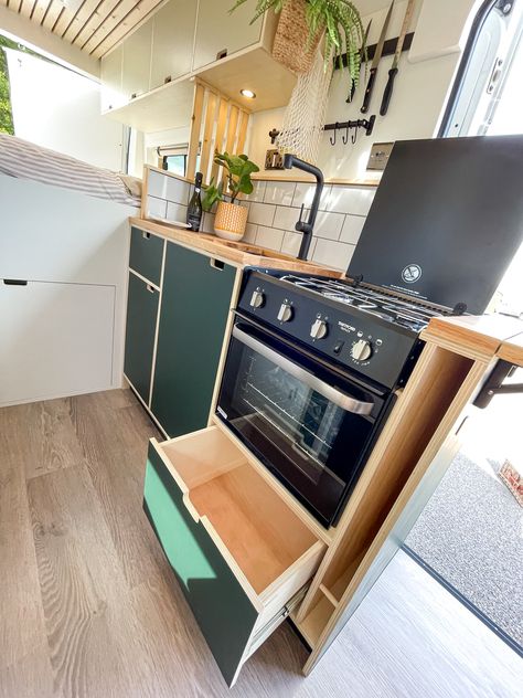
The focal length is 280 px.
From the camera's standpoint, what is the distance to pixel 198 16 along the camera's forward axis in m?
1.38

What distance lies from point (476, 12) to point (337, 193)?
2.01 feet

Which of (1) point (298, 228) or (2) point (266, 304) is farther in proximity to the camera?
(1) point (298, 228)

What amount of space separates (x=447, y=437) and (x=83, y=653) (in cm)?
104

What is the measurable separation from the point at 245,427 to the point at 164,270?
30.5 inches

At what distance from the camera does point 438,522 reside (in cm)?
134

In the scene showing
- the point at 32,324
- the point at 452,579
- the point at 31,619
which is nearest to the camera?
the point at 31,619

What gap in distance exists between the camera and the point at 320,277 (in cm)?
106

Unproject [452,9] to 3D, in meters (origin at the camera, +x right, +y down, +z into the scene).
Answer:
(0.61, -1.08, 0.89)

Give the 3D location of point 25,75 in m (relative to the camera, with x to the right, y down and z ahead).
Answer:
(-2.55, -2.95, 3.03)

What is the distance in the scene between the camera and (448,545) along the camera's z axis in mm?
1241

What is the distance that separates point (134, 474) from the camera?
1.24 metres

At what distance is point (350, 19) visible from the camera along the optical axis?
40.1 inches

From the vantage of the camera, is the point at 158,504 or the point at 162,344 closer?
the point at 158,504

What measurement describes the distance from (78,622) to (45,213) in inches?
60.2

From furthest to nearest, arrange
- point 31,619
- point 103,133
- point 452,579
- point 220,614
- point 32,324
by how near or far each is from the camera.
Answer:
point 103,133, point 32,324, point 452,579, point 31,619, point 220,614

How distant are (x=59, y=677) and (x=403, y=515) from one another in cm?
91

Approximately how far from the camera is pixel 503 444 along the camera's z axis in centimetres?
186

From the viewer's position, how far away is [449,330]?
45 centimetres

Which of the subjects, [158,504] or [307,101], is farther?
[307,101]

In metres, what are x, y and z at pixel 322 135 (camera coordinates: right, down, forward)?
(0.28, -0.98, 1.28)

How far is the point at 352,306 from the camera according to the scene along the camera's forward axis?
1.95 ft

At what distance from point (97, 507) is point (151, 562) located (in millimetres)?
314
